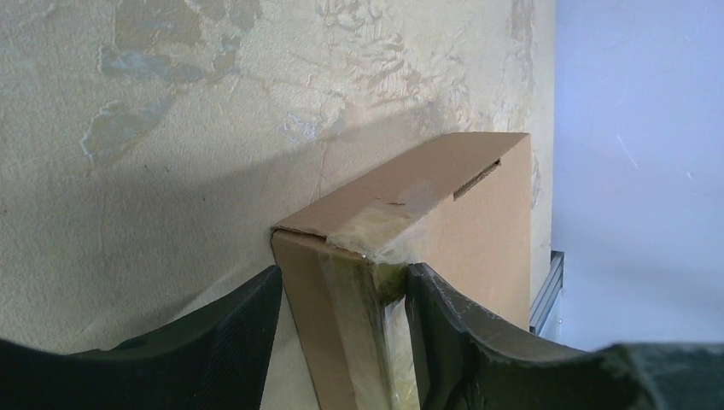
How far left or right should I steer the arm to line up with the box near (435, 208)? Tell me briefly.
Approximately 3.7 centimeters to the right.
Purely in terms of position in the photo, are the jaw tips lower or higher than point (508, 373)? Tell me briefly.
The jaw tips are higher in the photo.
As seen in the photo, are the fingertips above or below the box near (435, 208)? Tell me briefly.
In the photo, the fingertips are below the box near (435, 208).
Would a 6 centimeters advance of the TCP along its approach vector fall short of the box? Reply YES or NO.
NO.
